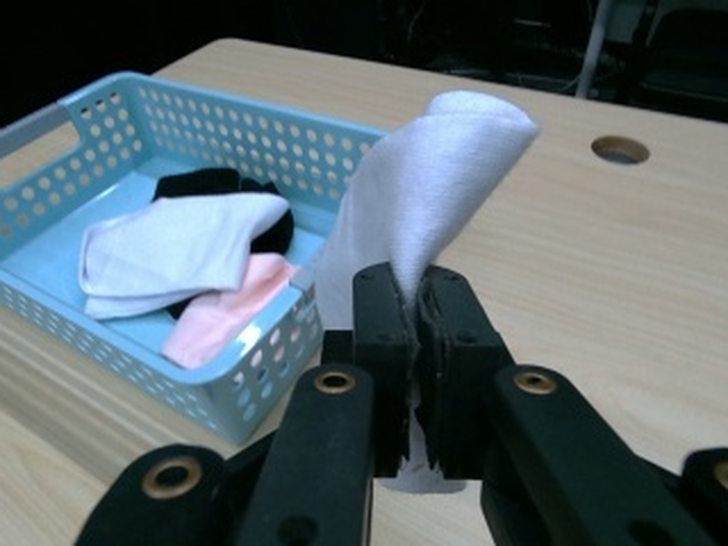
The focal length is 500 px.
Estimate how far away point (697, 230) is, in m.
0.367
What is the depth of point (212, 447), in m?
0.268
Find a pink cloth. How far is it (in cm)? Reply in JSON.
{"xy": [219, 312], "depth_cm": 31.1}
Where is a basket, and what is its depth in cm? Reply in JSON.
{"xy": [158, 128], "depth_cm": 44.7}
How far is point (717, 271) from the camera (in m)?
0.337
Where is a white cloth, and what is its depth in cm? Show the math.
Pixel: (164, 253)
Opposite edges: (80, 273), (270, 226)
Size in the image = sqrt((270 - 80)**2 + (273 - 226)**2) = 196 px
Real size ~ 13.7 cm
Depth = focal length * real size / size in the image = 500 * 13.7 / 196 = 34.9 cm
